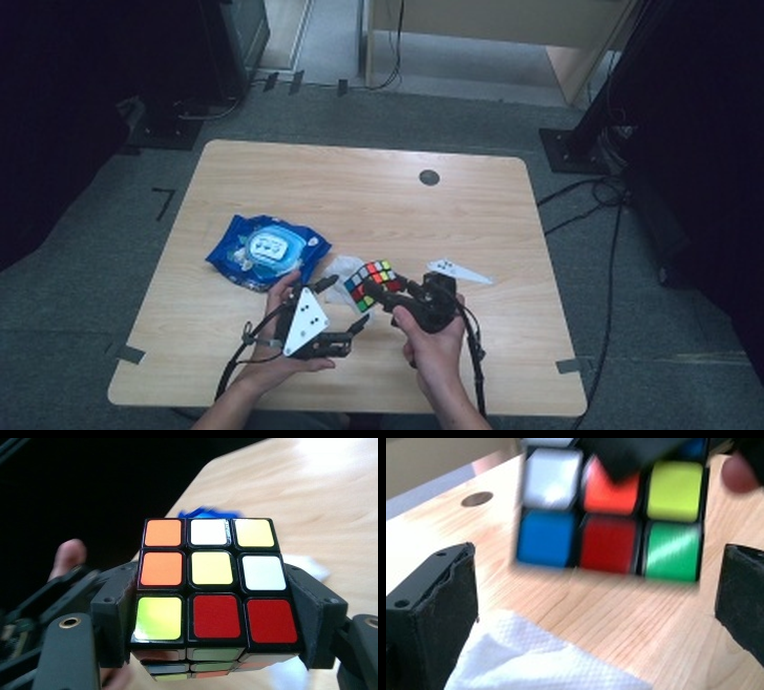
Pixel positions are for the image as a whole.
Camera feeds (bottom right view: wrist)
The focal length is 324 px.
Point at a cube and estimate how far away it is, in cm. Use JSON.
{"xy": [607, 542], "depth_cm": 9.6}
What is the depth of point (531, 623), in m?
0.222
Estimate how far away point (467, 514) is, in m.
0.444
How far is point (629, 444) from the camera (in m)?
0.087
